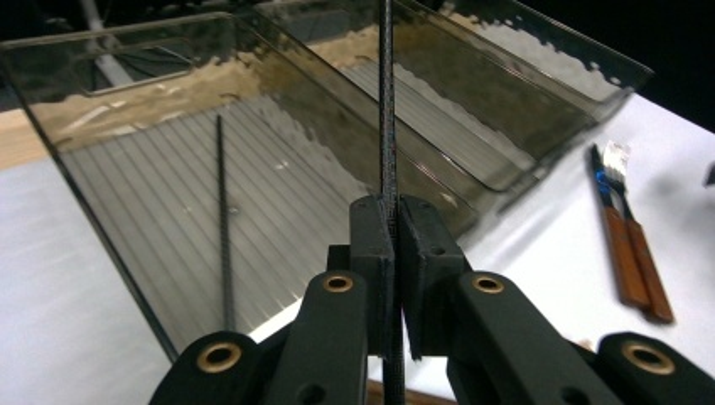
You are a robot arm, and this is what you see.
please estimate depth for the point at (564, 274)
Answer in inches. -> 10.9 in.
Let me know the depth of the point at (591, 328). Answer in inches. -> 9.8 in.
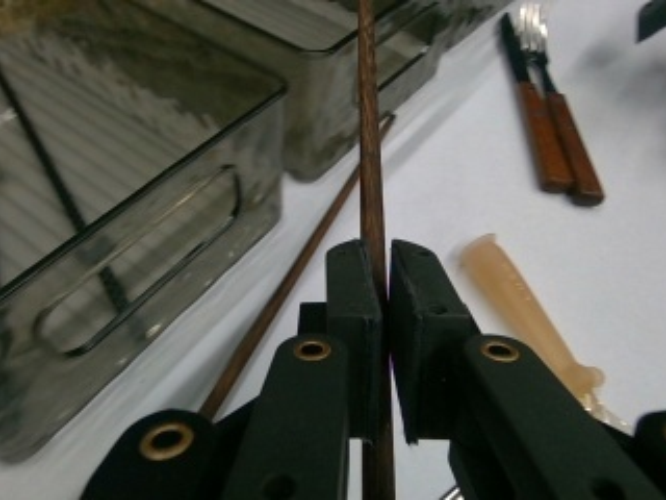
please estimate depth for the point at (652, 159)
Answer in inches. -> 11.3 in.
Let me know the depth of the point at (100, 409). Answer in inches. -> 6.6 in.
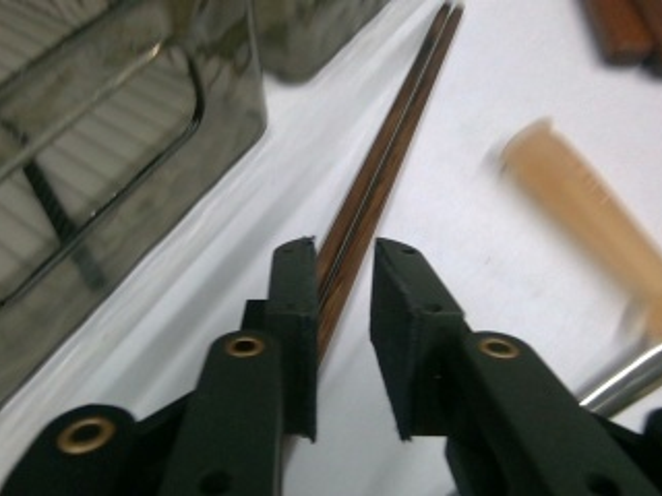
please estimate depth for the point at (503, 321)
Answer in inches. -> 5.6 in.
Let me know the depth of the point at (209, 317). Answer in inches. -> 5.5 in.
